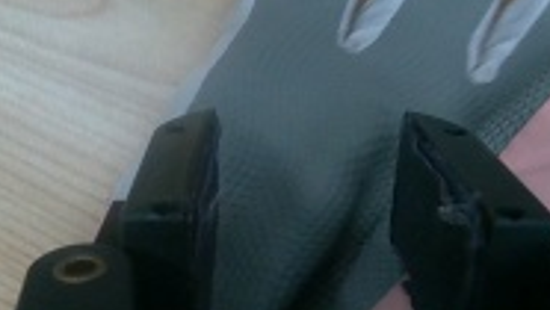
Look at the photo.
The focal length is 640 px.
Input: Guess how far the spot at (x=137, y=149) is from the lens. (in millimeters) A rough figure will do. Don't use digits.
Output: one hundred forty-five millimetres
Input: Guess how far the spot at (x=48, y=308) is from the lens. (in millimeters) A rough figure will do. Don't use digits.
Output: sixty-three millimetres
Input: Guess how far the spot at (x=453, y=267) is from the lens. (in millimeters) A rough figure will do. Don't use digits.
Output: eighty millimetres
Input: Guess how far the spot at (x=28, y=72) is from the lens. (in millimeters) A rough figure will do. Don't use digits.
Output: one hundred forty-nine millimetres
